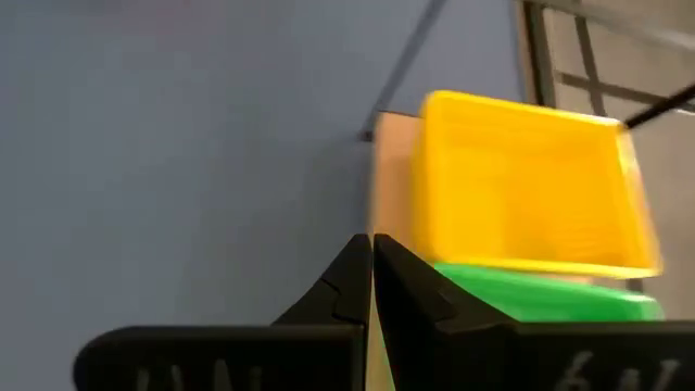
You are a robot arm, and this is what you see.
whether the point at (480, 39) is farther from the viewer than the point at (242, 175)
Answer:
Yes.
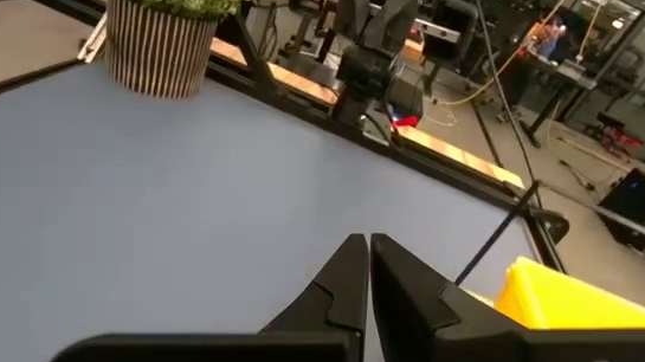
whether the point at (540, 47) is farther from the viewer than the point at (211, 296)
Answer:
Yes.
